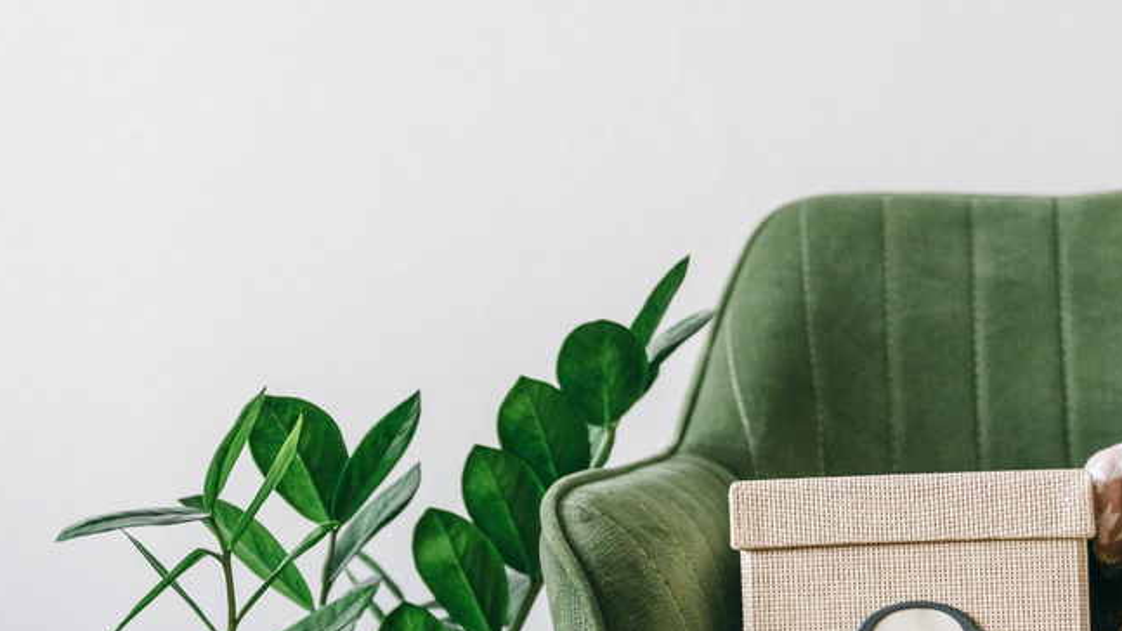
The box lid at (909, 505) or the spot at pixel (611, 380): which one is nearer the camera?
box lid at (909, 505)
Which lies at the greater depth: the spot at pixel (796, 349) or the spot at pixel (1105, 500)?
spot at pixel (796, 349)
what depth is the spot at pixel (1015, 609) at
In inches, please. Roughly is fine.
37
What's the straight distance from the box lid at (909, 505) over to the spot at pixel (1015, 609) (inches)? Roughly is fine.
3
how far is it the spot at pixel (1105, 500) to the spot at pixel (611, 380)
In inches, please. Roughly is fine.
12
